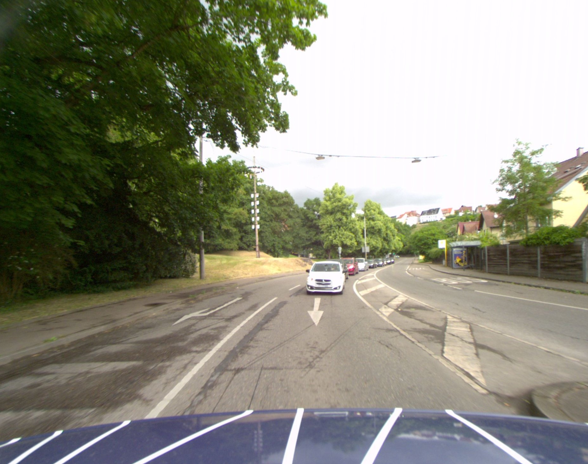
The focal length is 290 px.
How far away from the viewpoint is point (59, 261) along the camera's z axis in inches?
468

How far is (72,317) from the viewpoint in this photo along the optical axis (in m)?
8.49

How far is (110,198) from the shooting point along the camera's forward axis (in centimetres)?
1246

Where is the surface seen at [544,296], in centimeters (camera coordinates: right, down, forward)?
(991, 253, 1094)

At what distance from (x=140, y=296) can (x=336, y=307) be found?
861 cm

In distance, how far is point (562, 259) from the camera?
14.0 m

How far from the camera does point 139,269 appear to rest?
44.6 ft

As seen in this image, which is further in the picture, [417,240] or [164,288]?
[417,240]

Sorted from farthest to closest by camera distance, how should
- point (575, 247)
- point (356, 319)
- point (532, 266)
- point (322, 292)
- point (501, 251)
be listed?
point (501, 251) → point (532, 266) → point (575, 247) → point (322, 292) → point (356, 319)

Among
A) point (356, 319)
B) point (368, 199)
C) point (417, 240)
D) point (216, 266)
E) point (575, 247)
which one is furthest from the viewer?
point (368, 199)

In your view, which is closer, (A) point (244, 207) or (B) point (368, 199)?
(A) point (244, 207)

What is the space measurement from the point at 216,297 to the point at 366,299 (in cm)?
664

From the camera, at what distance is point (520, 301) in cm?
1014

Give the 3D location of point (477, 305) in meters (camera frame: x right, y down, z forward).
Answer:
(6.46, 2.56, 9.78)

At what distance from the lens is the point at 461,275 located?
21.6 metres

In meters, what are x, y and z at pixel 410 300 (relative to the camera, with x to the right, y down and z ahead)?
(4.52, 2.66, 10.85)

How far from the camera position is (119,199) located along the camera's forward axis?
48.7 ft

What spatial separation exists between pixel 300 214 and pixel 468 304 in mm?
63015

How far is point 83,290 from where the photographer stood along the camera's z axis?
1293 cm

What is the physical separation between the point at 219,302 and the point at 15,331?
19.5 feet

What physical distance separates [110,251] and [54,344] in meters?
7.84

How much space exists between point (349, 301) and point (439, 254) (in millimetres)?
39563

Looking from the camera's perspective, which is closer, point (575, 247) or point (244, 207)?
point (575, 247)
